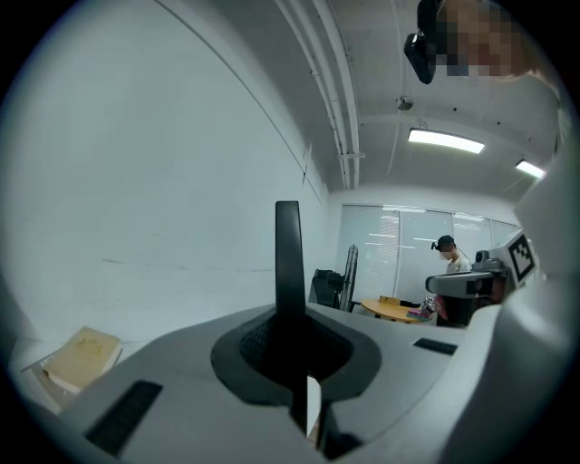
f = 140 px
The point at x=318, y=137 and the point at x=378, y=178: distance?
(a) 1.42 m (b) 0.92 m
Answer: (a) 1.42 m
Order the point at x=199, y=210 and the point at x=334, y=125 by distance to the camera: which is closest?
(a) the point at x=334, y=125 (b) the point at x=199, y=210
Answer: (b) the point at x=199, y=210
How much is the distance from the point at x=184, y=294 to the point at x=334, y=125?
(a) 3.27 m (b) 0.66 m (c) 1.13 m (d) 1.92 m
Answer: (d) 1.92 m
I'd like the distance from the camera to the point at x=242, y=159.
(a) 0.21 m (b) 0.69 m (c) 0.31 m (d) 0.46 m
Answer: (b) 0.69 m
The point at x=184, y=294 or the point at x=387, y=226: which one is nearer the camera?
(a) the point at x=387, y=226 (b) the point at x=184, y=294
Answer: (b) the point at x=184, y=294
